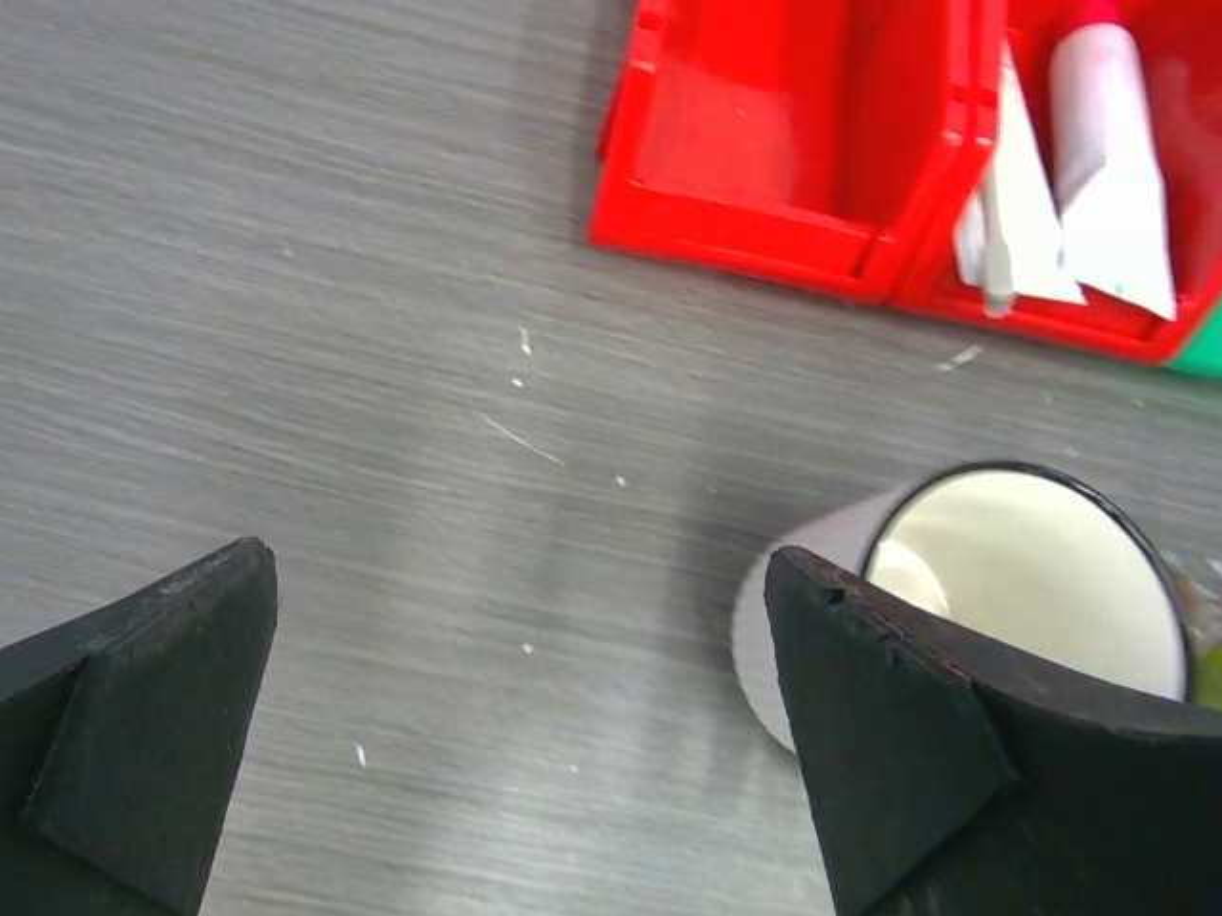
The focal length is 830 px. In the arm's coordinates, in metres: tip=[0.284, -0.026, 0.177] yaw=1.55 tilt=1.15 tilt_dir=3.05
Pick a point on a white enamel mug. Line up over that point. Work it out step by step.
White enamel mug: at (991, 544)
Where the gripper would land: (465, 629)
Error right in the image ≈ 0.144 m
Error up in the image ≈ 0.017 m
Image right, in the arm's axes = (cos(yaw), sin(yaw)) = (cos(1.55), sin(1.55)) = (0.021, 1.000)
Image up, in the arm's axes = (-sin(yaw), cos(yaw)) = (-1.000, 0.021)
Move = error right · image right + error up · image up = 0.144 · (0.021, 1.000) + 0.017 · (-1.000, 0.021) = (-0.014, 0.144) m
Goal = tip + move = (0.284, -0.026) + (-0.014, 0.144) = (0.270, 0.118) m
Distance to move = √((-0.014)² + 0.144²) = 0.145 m
Already lined up (within 0.02 m)? 0.145 ≥ 0.02, so no
